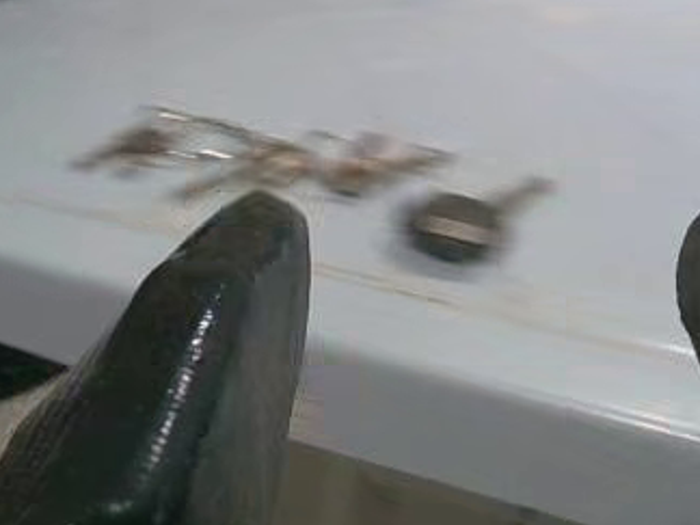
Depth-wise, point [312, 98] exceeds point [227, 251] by 34 centimeters.
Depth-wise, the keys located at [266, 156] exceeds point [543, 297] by 10 centimeters.
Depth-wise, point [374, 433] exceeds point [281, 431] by 16 centimeters.
